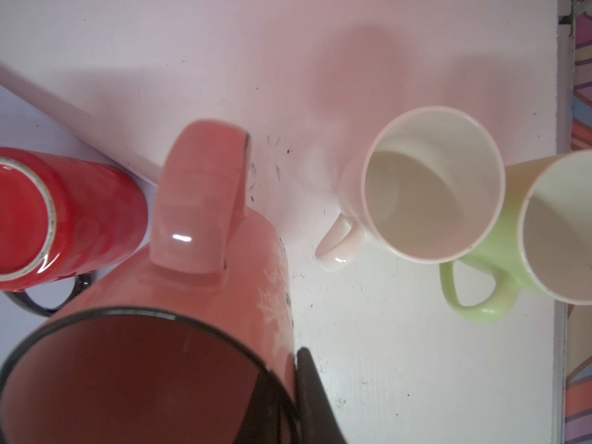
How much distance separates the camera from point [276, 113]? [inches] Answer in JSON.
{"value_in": 9.1}

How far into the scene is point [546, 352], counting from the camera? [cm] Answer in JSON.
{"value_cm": 26.6}

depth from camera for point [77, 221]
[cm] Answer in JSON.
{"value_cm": 14.8}

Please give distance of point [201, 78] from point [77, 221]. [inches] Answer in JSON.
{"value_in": 6.0}

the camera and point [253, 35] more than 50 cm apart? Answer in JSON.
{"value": false}

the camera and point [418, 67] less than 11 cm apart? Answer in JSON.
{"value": false}

